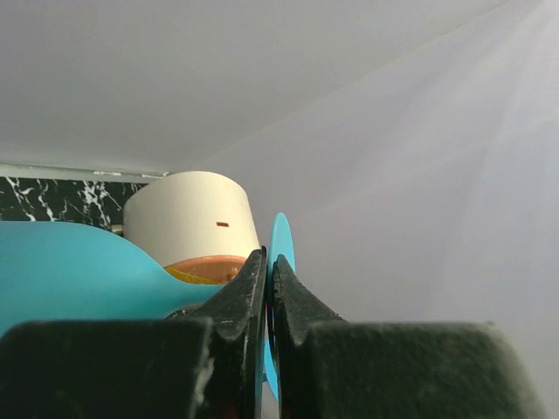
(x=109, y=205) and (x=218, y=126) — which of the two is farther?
(x=218, y=126)

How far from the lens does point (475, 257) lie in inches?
26.42

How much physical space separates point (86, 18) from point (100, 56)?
62 millimetres

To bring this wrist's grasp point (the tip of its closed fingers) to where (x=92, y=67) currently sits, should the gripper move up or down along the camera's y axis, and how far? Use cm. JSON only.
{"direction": "up", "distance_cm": 20.3}

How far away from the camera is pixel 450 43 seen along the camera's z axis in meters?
0.69

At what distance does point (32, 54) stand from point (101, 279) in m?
0.36

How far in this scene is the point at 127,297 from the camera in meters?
0.15

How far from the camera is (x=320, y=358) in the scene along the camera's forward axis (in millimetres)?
31

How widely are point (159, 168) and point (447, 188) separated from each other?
0.66 m

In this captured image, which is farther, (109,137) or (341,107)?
(341,107)

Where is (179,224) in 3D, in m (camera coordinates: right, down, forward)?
(-0.146, 0.020, 0.535)

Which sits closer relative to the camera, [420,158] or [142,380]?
[142,380]

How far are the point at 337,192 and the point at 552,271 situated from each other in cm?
42.8

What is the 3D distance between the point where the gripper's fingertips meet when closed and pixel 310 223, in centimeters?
66.3

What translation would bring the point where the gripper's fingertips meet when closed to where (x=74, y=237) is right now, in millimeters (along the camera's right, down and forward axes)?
(-91, -7, 9)

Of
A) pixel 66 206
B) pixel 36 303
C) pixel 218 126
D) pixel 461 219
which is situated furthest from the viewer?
pixel 218 126

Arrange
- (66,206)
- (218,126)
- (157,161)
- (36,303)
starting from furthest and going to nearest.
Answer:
(157,161) → (218,126) → (66,206) → (36,303)

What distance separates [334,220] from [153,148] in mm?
429

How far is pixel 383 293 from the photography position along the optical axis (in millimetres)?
746

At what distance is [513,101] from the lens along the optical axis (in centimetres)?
64.3

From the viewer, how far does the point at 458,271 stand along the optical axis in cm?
68.4

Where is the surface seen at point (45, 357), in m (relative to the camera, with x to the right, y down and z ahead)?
(-0.021, 0.013, 0.031)

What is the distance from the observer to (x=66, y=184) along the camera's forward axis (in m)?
0.61

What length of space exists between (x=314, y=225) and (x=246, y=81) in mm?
356

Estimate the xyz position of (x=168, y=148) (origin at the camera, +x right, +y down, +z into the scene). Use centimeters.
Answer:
(-23.4, -14.0, 76.2)

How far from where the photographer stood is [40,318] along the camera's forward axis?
0.14 m

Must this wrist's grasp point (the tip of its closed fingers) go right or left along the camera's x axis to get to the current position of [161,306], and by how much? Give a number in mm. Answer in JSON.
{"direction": "left", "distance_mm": 50}
